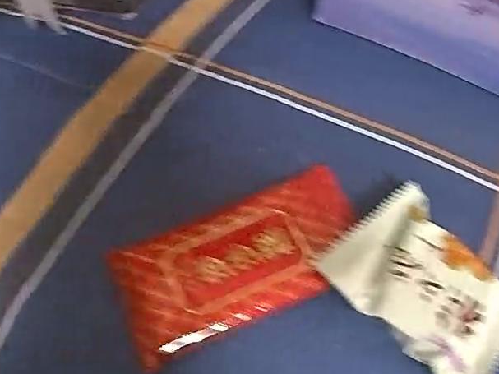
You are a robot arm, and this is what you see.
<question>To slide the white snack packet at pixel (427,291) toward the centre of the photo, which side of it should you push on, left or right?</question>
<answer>right</answer>
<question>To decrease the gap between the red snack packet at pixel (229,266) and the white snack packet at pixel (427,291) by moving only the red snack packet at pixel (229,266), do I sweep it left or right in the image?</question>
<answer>right</answer>
